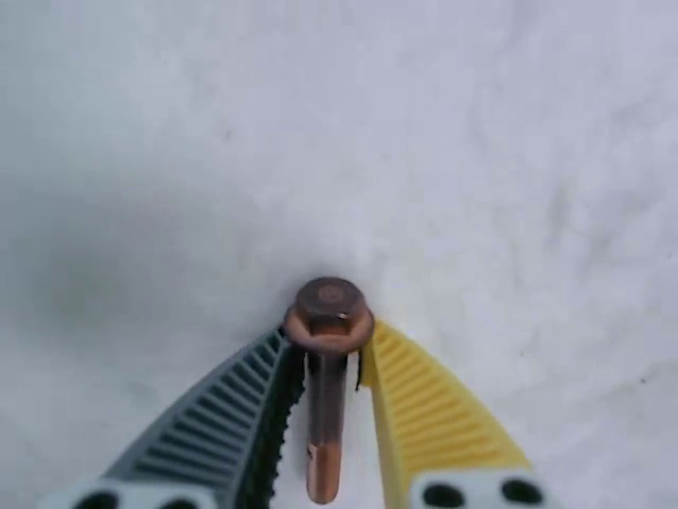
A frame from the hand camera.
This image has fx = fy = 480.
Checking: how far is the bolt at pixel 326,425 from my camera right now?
Around 4.8 in.
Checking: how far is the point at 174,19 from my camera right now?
Around 3.8 in.
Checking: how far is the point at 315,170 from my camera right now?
Around 4.2 in.
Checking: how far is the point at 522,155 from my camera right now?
Around 4.2 in.
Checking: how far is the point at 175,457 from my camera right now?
Around 3.3 in.
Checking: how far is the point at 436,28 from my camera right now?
Around 3.8 in.
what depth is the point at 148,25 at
I'd say 3.8 in.
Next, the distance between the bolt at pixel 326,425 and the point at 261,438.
It's about 1.5 in.
